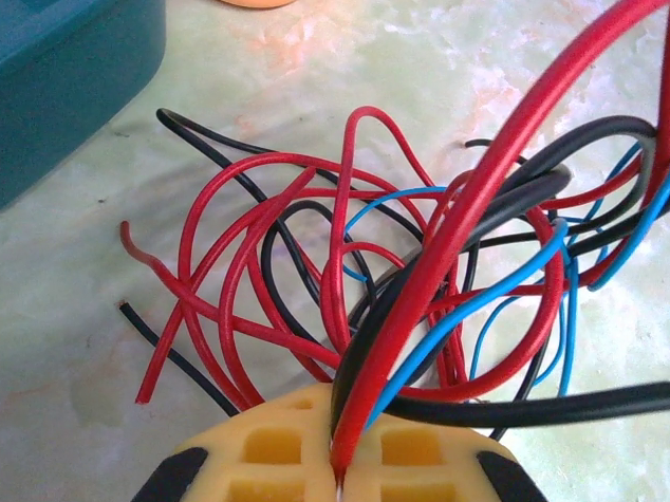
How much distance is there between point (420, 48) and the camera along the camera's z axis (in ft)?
0.74

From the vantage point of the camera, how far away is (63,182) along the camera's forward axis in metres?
0.15

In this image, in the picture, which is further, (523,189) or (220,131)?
(220,131)

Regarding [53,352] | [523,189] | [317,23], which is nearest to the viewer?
[523,189]

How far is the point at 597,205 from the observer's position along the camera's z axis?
216mm

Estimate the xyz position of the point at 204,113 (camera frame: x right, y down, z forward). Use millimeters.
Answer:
(-57, -60, 179)

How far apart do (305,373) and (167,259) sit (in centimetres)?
6.7

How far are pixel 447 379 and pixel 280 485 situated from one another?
0.11 meters

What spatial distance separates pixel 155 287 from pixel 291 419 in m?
0.10

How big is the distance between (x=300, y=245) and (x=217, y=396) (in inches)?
2.56

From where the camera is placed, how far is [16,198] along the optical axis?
5.82 inches

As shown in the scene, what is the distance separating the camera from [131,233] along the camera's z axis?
0.509ft

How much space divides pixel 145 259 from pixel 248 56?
10.8cm

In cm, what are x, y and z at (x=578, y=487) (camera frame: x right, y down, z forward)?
(9.9, 9.6, 16.6)

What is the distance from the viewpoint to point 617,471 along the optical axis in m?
0.17

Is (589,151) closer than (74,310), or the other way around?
(74,310)

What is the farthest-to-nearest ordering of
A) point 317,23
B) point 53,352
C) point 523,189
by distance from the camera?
point 317,23 > point 53,352 > point 523,189

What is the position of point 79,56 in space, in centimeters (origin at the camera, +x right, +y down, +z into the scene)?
(-7.2, -5.5, 11.6)

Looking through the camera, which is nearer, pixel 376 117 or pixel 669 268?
pixel 376 117

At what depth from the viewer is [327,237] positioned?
0.573 feet

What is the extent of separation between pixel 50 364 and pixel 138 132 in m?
0.09

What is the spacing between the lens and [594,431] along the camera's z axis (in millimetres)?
177

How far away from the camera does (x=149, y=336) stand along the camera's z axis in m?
0.14
